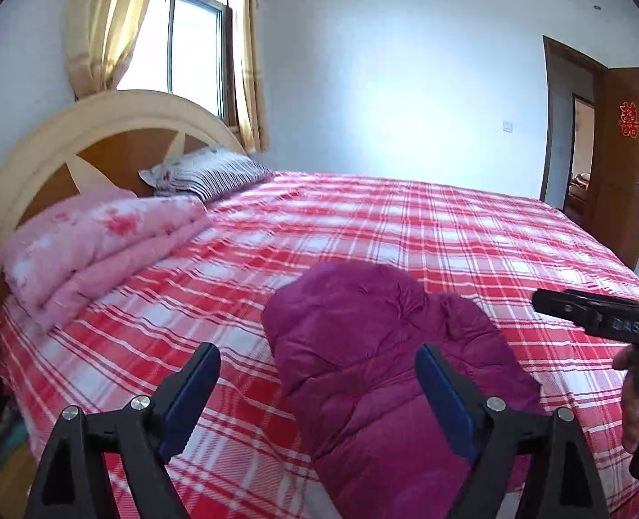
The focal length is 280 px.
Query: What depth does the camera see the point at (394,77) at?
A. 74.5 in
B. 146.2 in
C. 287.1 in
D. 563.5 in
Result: A
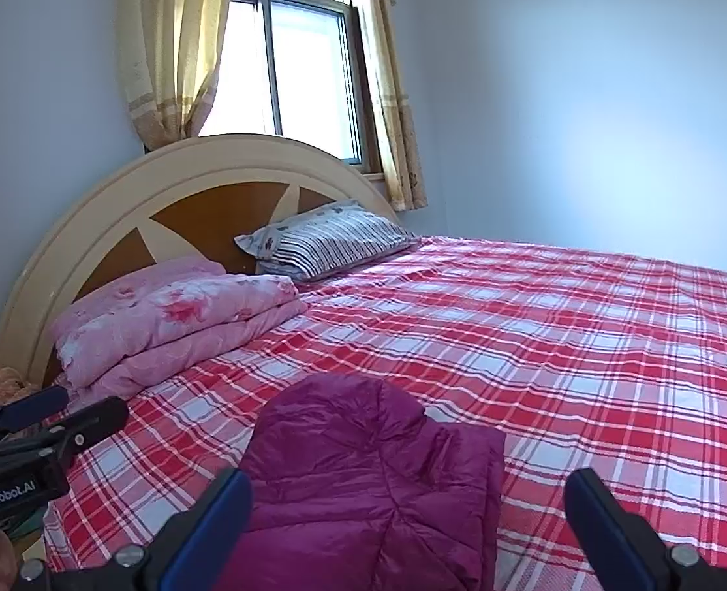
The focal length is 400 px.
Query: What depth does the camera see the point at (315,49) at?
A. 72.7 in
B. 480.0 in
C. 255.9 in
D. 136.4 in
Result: A
